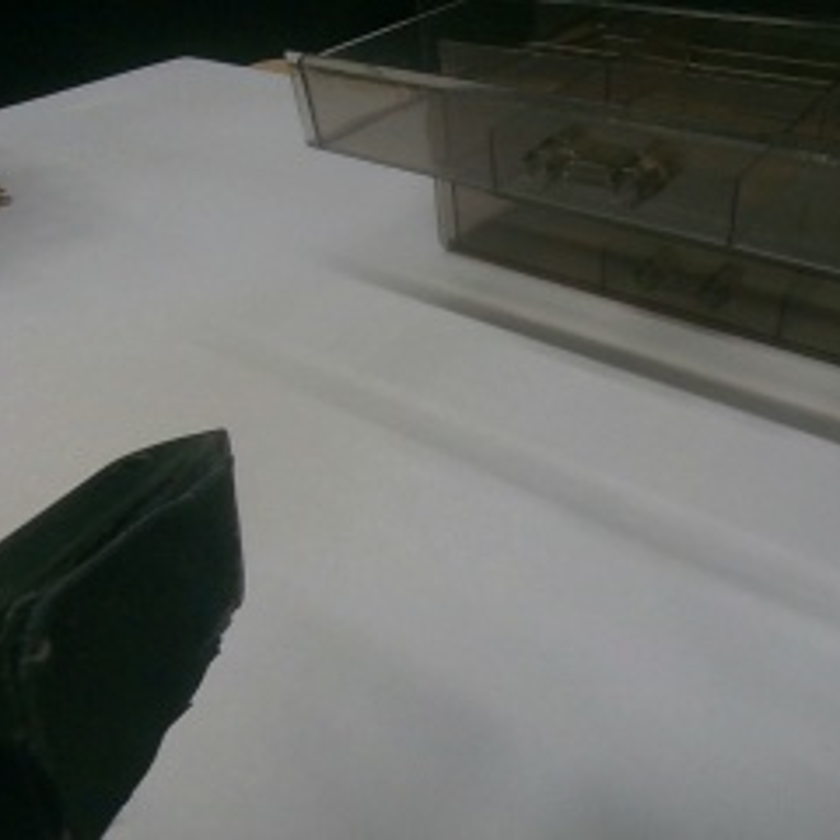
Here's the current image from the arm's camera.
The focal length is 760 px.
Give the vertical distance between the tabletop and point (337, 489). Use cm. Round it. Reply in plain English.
Relative to the tabletop, the height of point (337, 489) is 0 cm.

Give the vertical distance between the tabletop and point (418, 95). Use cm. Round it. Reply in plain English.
Relative to the tabletop, the height of point (418, 95) is 9 cm.

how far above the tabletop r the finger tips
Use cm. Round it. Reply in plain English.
To bring its tips level with the tabletop, the hand must descend 8 cm.

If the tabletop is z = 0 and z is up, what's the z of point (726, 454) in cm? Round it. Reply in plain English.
Point (726, 454) is 0 cm above the tabletop.

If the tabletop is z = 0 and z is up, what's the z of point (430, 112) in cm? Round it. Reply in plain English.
Relative to the tabletop, the height of point (430, 112) is 8 cm.

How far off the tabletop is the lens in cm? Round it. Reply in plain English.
The lens's height over the tabletop is 16 cm.

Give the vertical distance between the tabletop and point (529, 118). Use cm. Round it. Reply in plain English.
Measured up from the tabletop, point (529, 118) is at 9 cm.

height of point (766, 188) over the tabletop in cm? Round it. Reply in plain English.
Point (766, 188) is 8 cm above the tabletop.

